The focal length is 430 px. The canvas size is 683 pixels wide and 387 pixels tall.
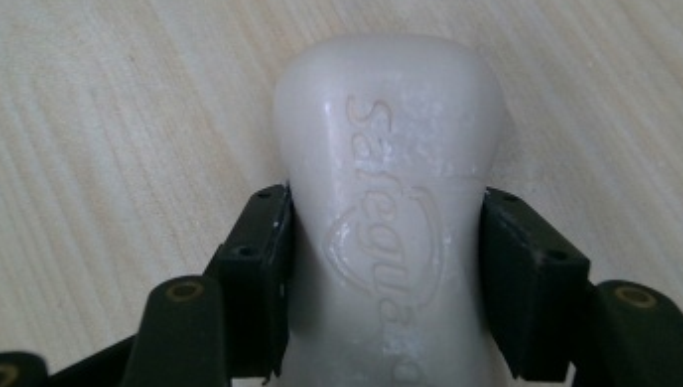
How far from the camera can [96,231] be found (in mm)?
115

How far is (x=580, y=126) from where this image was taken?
115mm

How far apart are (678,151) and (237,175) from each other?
0.12 metres

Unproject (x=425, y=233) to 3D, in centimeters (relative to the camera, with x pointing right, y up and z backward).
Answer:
(1.4, -0.6, -7.0)

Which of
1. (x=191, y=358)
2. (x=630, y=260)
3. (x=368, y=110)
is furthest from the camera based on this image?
(x=630, y=260)

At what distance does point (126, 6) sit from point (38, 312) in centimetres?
8.6

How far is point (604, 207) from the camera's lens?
0.12 m

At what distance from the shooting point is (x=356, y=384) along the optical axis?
0.07 m

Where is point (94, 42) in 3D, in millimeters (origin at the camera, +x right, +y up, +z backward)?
(-68, 42, -117)

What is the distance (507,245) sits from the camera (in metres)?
0.07

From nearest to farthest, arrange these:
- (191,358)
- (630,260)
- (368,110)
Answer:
(191,358) → (368,110) → (630,260)

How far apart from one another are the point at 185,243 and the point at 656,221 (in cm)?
12.5

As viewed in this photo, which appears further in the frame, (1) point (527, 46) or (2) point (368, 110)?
(1) point (527, 46)

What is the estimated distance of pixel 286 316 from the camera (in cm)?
7.7

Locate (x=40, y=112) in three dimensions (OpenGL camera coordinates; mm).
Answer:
(-83, 22, -117)

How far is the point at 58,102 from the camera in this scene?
11.7 centimetres

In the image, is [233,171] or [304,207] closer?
[304,207]

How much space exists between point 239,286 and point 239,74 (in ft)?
0.23

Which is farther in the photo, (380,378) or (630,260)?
(630,260)

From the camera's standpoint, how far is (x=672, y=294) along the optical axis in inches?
4.50

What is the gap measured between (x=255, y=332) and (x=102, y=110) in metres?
0.08

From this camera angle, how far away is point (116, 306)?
0.375ft
